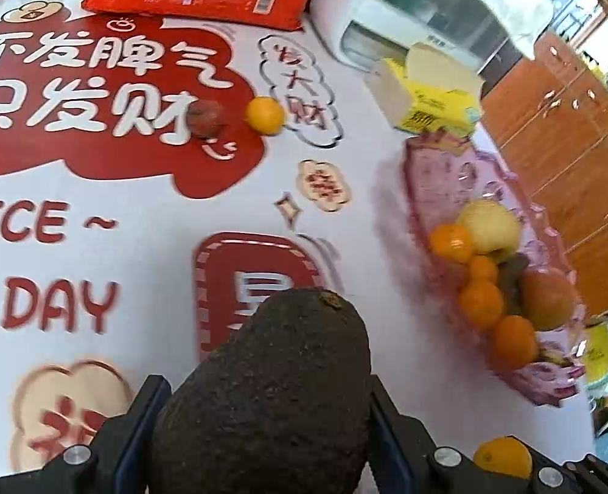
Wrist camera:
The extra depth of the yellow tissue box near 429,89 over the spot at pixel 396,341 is 15.9 cm.
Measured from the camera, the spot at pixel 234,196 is 27.1 cm away.
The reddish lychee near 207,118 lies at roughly 27.0 cm from the camera.
